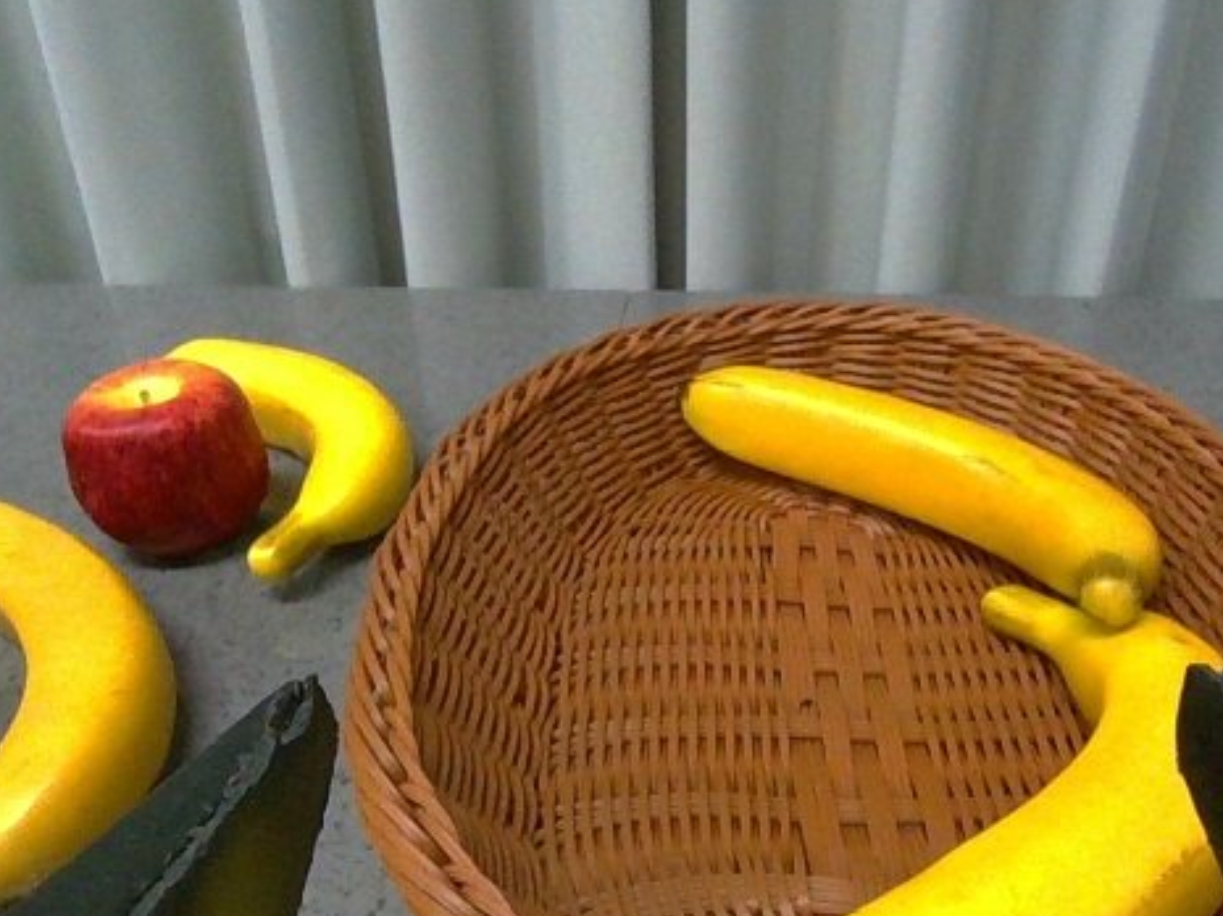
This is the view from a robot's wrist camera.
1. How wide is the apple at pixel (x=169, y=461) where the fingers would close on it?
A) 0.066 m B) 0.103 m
A
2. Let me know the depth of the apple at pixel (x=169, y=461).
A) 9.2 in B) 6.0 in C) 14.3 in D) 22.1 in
C
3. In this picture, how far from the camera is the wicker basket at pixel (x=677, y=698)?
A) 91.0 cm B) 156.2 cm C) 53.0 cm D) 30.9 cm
D
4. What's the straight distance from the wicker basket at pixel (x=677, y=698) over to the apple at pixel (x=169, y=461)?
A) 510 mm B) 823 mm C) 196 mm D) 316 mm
C
